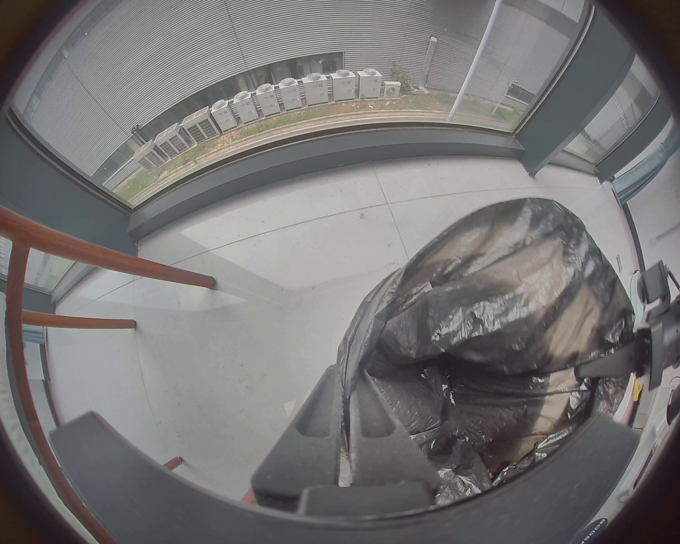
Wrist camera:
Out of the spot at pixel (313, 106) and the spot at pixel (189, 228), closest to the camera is the spot at pixel (313, 106).
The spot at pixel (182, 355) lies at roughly 348 millimeters from the camera.
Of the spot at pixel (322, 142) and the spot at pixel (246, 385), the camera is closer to the spot at pixel (246, 385).
